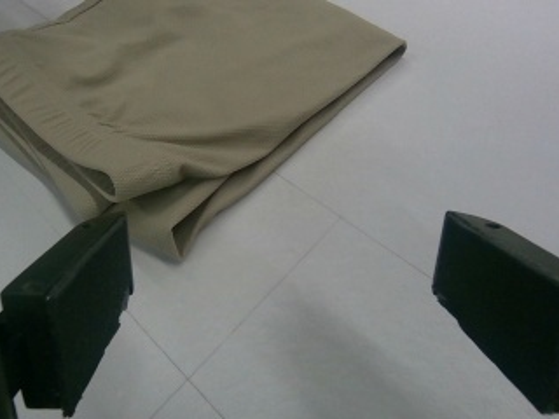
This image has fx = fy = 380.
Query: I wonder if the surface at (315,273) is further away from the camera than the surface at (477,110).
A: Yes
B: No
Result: B
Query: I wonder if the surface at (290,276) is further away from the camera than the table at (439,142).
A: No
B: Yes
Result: A
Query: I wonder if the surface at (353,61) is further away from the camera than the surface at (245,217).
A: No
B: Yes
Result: B
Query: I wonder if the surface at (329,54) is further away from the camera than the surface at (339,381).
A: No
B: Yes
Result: B
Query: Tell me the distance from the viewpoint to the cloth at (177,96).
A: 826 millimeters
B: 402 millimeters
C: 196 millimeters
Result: C
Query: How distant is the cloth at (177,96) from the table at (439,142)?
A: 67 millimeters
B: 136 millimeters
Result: B
